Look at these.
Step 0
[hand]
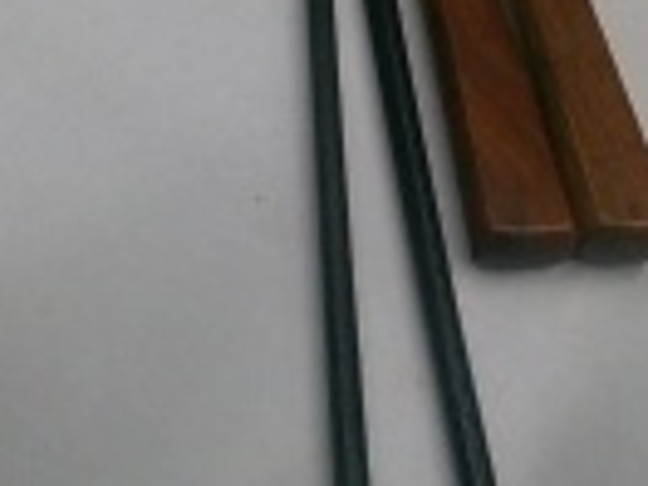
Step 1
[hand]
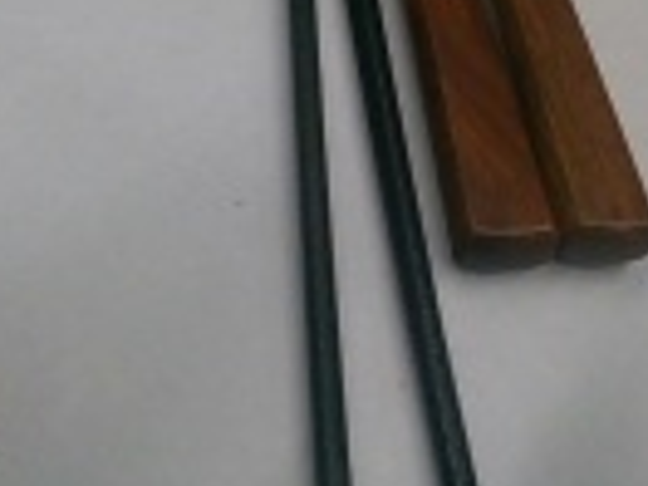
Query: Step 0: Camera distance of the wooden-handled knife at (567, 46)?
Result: The wooden-handled knife at (567, 46) lies at roughly 7.3 in from the camera.
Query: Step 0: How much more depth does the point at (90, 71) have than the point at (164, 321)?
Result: The point at (90, 71) is farther from the camera than the point at (164, 321) by 1.0 in.
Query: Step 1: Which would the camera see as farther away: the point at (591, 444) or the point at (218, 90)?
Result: Between the point at (591, 444) and the point at (218, 90), the more distant from the lens is the point at (218, 90).
